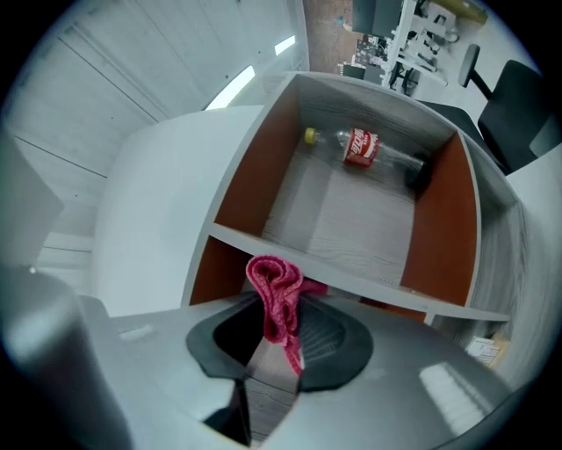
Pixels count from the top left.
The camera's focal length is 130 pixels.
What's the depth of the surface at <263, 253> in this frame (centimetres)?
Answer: The surface at <263, 253> is at a depth of 9.9 cm.
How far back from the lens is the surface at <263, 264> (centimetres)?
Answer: Measured from the camera, the surface at <263, 264> is 9.6 cm away.
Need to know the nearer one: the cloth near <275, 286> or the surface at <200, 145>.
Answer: Of the cloth near <275, 286> and the surface at <200, 145>, the shallower in depth is the cloth near <275, 286>.
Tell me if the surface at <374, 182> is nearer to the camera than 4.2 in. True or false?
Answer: false
